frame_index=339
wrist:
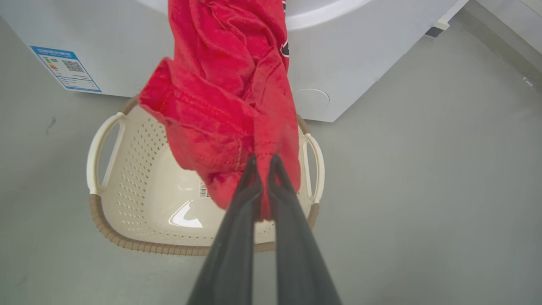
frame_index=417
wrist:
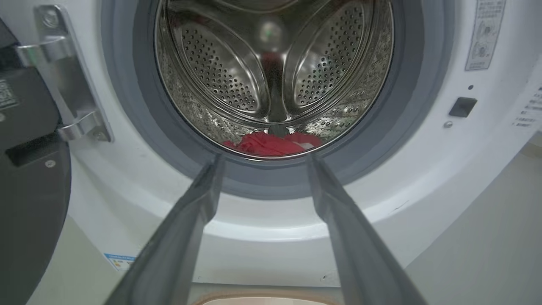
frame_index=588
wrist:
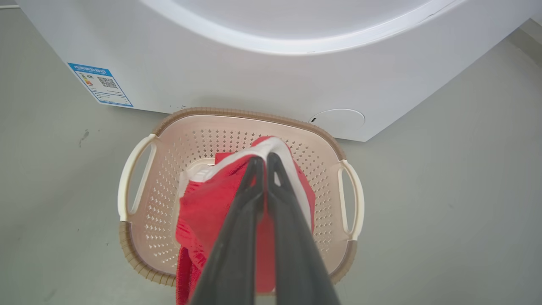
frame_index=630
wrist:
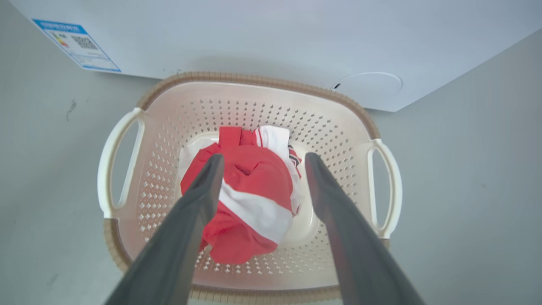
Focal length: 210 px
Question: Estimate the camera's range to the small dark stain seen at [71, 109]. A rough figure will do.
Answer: 372 millimeters.

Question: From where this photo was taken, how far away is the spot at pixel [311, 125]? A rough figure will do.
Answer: 335 millimeters.

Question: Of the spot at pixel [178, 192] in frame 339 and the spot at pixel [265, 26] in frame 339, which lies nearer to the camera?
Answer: The spot at pixel [265, 26] in frame 339.

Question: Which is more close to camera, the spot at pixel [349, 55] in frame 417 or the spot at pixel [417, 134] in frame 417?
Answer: The spot at pixel [417, 134] in frame 417.

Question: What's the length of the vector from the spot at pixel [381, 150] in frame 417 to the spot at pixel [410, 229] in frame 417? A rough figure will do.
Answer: 169 millimeters.

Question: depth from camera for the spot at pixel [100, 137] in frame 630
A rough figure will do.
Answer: 367 millimeters.

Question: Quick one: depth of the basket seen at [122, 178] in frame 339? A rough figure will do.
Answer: 308 millimeters.

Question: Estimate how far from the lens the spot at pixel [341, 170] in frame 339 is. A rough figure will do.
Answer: 528 millimeters.

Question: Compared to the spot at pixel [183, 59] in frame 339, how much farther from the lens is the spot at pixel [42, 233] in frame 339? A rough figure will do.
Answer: 153 millimeters.

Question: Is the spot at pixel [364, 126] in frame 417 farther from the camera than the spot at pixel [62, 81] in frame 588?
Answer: No.

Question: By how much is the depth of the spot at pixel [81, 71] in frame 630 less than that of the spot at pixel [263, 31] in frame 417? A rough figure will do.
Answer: 136 millimeters.

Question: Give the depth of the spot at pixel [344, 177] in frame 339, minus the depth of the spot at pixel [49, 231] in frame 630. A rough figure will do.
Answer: 201 millimeters.

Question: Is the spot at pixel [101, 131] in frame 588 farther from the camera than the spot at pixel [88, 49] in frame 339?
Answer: Yes.

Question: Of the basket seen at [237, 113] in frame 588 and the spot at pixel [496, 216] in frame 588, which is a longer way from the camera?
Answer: The spot at pixel [496, 216] in frame 588.

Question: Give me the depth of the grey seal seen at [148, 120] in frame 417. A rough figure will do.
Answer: 235 millimeters.

